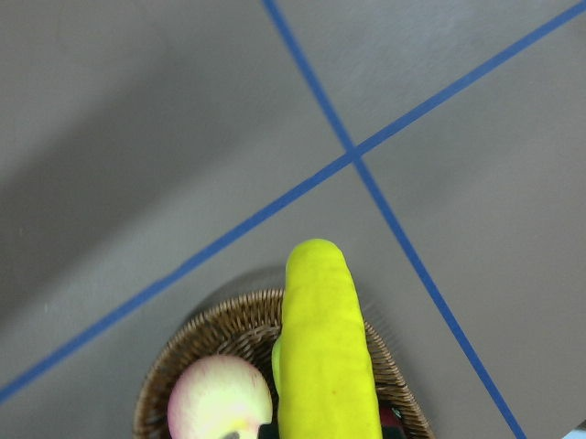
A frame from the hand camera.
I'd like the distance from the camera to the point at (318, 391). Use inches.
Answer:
Depth: 5.4 in.
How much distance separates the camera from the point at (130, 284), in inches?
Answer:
About 14.5 in.
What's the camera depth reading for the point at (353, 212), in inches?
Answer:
15.7 in.
